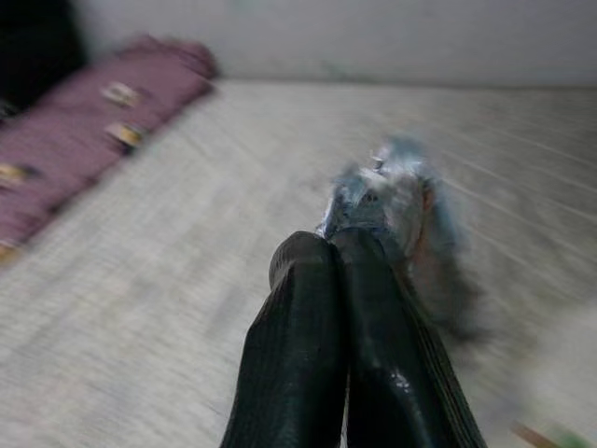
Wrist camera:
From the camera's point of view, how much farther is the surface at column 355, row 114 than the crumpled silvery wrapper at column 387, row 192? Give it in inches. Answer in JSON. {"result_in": 34.9}
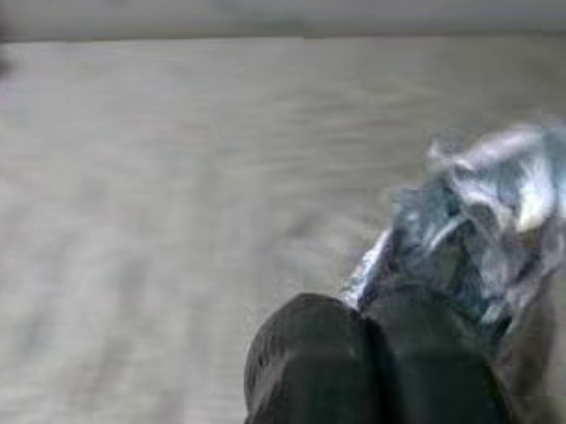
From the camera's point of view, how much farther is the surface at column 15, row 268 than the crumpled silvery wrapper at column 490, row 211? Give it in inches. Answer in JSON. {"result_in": 25.2}
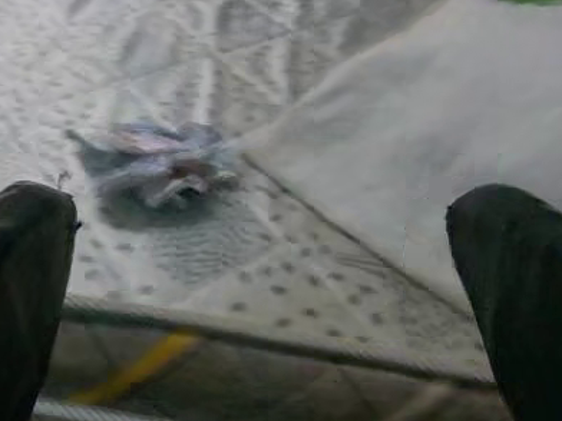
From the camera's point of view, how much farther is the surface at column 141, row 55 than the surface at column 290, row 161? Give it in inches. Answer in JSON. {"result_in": 3.6}
